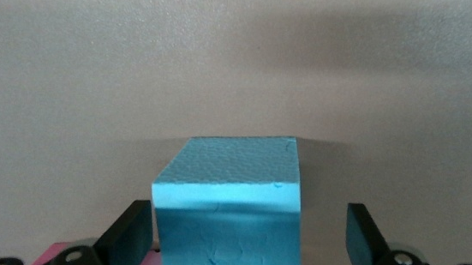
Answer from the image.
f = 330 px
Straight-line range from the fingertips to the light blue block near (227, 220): 1.4 inches.
